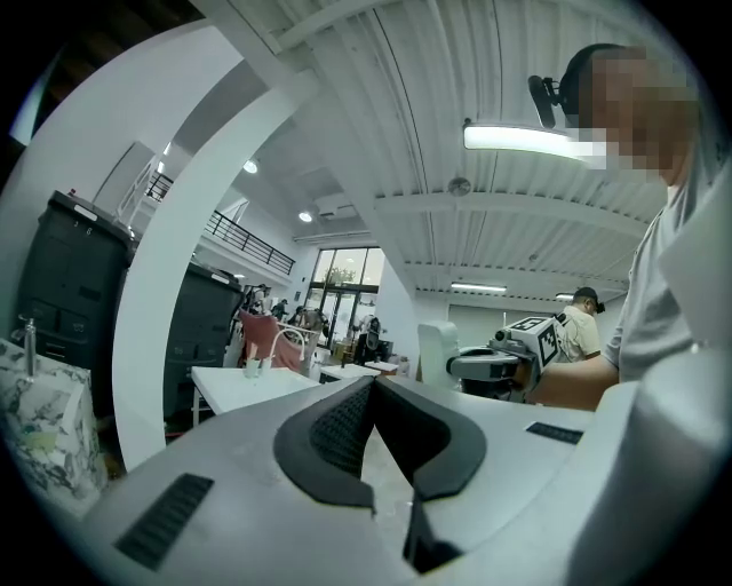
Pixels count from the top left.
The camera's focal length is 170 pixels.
the depth at pixel x=261, y=202? 530 centimetres.
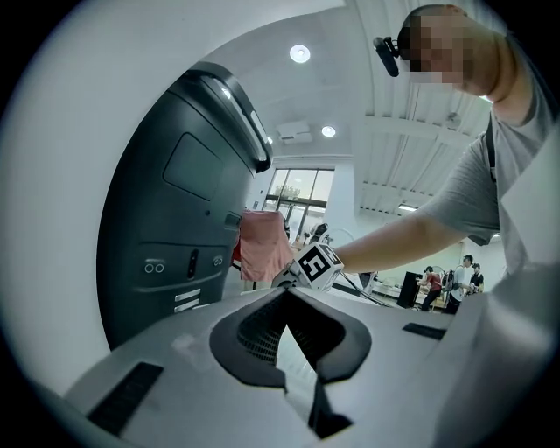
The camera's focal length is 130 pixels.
the depth at pixel x=255, y=147? 44 centimetres.
